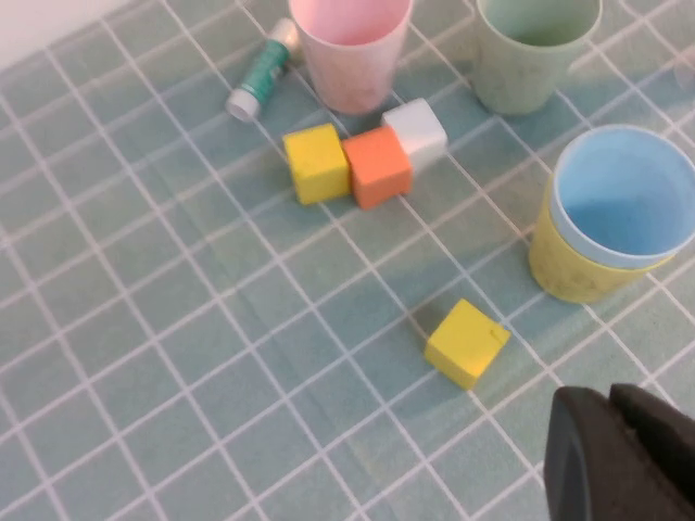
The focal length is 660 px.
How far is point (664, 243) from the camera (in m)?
0.356
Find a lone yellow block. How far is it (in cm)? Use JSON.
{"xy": [465, 343], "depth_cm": 37.7}
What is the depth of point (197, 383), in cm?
40.6
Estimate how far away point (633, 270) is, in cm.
34.4
